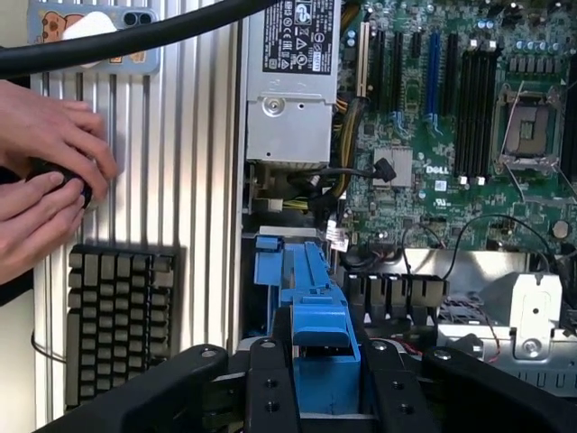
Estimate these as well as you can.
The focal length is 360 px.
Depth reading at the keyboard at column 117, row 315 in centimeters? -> The camera sees the keyboard at column 117, row 315 at a depth of 41.0 centimetres.
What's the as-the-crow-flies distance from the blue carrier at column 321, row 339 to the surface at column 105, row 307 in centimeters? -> The Euclidean distance from the blue carrier at column 321, row 339 to the surface at column 105, row 307 measures 38.0 centimetres.
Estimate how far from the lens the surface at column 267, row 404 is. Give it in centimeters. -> From the lens, the surface at column 267, row 404 is about 7.7 centimetres away.
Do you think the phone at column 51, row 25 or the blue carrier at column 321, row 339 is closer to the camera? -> Comparing the phone at column 51, row 25 with the blue carrier at column 321, row 339, the nearer to the camera is the blue carrier.
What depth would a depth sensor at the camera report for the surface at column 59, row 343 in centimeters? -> Looking through the camera, the surface at column 59, row 343 is about 44.8 centimetres away.
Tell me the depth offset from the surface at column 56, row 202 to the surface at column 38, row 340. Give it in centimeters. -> In this image, the surface at column 38, row 340 is behind the surface at column 56, row 202 by roughly 8.2 centimetres.
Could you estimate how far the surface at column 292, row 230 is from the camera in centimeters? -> The z-distance from the camera to the surface at column 292, row 230 is 28.0 centimetres.
